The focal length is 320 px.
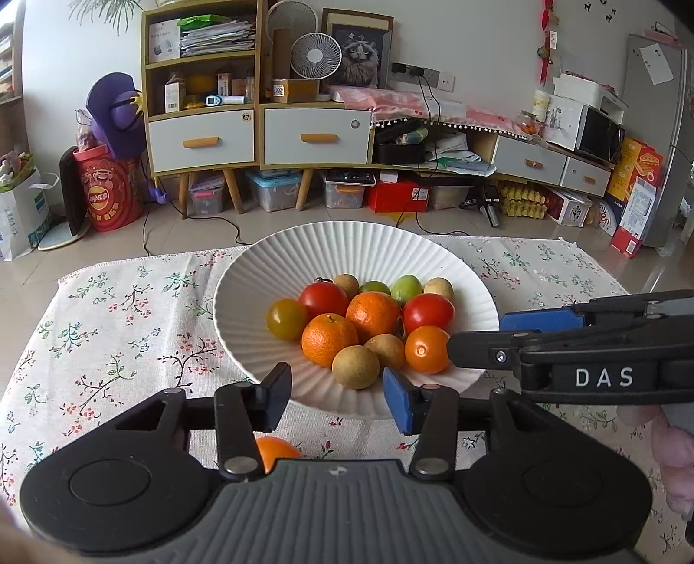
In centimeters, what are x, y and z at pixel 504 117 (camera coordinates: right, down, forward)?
(70.7, -75.9, 108.1)

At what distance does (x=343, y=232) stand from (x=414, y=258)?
0.072 metres

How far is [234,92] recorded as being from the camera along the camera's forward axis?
0.916 meters

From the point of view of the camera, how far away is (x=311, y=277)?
279 mm

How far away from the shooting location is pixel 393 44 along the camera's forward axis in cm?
100.5

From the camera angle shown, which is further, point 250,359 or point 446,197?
point 446,197

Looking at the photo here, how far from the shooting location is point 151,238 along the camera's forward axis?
0.967m

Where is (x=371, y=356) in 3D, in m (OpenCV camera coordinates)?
(0.019, 0.033, 0.179)

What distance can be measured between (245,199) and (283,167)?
21.5cm

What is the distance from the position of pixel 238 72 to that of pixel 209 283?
1.030 m

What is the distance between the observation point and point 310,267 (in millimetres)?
283

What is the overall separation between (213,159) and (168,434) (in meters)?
1.067

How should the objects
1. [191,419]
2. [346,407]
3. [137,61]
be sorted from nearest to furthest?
[191,419]
[346,407]
[137,61]

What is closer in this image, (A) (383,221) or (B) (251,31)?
(B) (251,31)

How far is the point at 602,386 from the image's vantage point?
0.223ft

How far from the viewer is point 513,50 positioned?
1.029 metres

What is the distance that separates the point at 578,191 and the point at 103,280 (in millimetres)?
1916

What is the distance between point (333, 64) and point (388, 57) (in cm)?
29.6

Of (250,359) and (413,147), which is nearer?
(250,359)

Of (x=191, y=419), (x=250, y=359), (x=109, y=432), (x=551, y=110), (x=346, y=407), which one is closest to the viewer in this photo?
(x=109, y=432)

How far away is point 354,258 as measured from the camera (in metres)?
0.296

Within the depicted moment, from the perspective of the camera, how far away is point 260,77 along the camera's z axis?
0.833 m

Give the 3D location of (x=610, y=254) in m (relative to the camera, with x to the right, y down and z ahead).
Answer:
(1.457, -0.228, 1.256)
